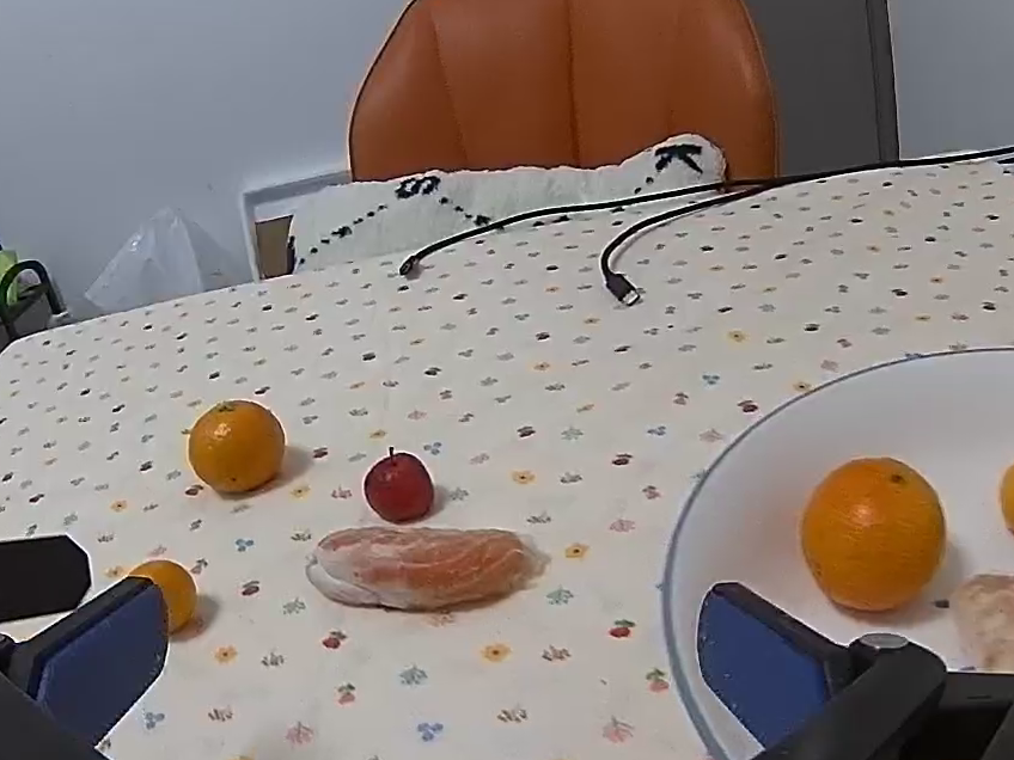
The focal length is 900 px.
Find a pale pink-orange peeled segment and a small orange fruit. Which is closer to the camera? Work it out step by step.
Pale pink-orange peeled segment: at (399, 569), depth ≈ 26.9 cm
Small orange fruit: at (871, 521), depth ≈ 20.8 cm
Comparison: 20.8 < 26.9
Closer: small orange fruit
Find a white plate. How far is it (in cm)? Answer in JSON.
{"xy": [917, 402], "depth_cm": 25.7}
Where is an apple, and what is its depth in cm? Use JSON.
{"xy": [399, 489], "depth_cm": 31.7}
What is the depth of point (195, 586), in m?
0.31
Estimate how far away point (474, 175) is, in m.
0.92
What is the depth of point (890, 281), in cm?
40.0
